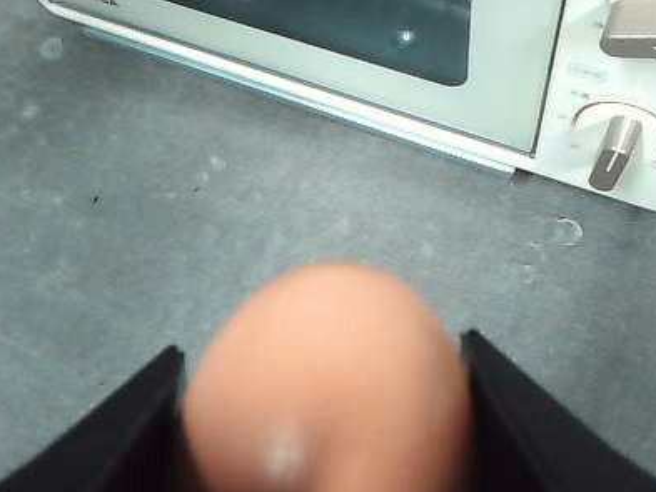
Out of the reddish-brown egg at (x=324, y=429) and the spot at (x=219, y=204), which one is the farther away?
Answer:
The spot at (x=219, y=204)
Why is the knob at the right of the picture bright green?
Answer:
It isn't green; it's a metallic grey-brown.
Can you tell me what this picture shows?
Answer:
A blurry brownish-orange, egg-like object sits between dark gripper fingers above a grey surface, with a white appliance that looks like a toaster oven behind it.
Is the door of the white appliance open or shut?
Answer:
The door looks shut.
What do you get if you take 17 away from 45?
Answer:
28
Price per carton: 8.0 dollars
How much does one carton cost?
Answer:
One carton costs 8.0 dollars.
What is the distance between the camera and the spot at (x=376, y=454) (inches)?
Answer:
4 inches
